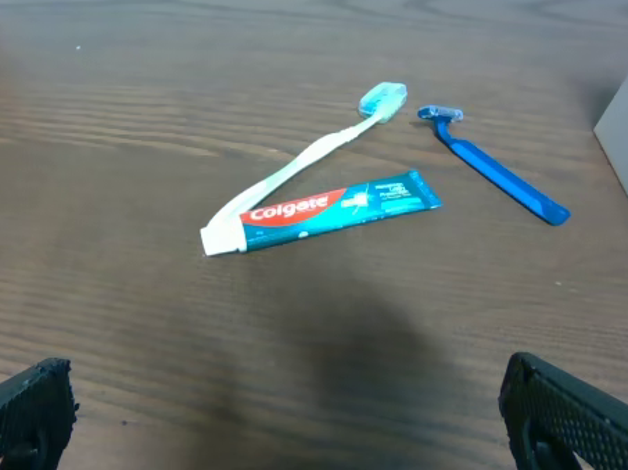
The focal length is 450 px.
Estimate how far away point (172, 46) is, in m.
0.42
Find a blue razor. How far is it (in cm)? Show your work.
Pixel: (442, 115)
Endpoints: (429, 105), (558, 225)
Size in pixels = sqrt((558 - 429)**2 + (225 - 105)**2) = 176 px
Actual size ~ 11.8 cm
Depth = focal length * actual size / size in pixels = 450 * 11.8 / 176 = 30.2 cm
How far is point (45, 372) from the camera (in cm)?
8.9
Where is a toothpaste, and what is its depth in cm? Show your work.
Pixel: (368, 201)
Endpoints: (202, 240), (429, 188)
Size in pixels = sqrt((429 - 202)**2 + (240 - 188)**2) = 233 px
Actual size ~ 14.4 cm
Depth = focal length * actual size / size in pixels = 450 * 14.4 / 233 = 27.8 cm
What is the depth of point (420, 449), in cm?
19.5
